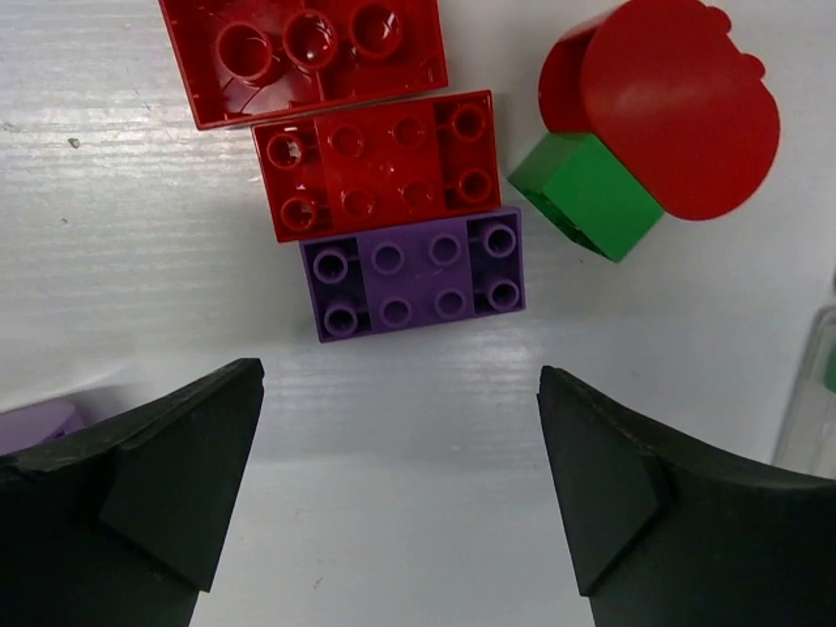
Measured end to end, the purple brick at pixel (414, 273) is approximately 6 centimetres.
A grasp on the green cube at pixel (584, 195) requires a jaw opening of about 4 centimetres.
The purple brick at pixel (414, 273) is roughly 3 centimetres across.
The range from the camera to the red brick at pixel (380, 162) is 14 centimetres.
